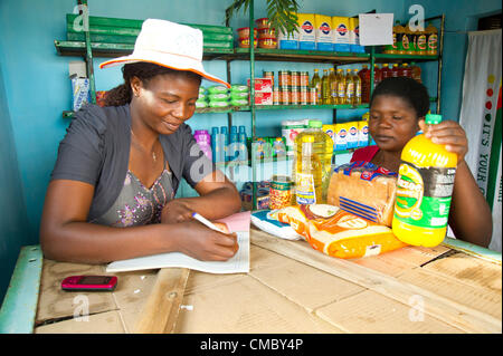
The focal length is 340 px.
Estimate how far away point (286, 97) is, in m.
3.086
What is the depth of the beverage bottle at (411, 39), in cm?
362.5
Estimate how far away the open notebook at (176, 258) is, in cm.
80.0
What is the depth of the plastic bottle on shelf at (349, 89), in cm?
342.5
